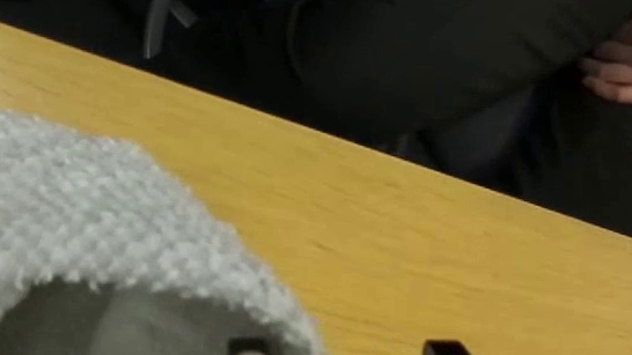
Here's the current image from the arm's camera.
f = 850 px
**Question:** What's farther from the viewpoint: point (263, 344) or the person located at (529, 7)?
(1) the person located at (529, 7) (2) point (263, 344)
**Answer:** (1)

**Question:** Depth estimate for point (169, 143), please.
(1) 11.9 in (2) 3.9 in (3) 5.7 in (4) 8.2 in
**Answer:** (1)

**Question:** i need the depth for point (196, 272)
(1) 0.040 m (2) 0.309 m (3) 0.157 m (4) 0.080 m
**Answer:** (3)

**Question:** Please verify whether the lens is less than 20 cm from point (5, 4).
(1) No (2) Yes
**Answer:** (1)

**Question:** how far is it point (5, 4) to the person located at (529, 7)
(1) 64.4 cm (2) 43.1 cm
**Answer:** (2)

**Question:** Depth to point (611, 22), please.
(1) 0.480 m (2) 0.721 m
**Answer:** (2)

